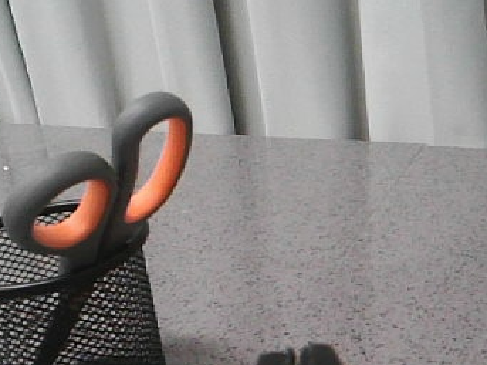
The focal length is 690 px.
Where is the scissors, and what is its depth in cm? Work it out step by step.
Position in the image: (108, 219)
Edge pixels: (28, 249), (191, 131)
Apparent size = √((191 - 28)² + (249 - 131)²) = 201 px
Physical size ≈ 7.1 cm
Depth = focal length · physical size / apparent size = 690 · 7.1 / 201 = 24.4 cm
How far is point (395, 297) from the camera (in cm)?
42.6
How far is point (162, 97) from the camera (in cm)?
24.6
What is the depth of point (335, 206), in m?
0.562
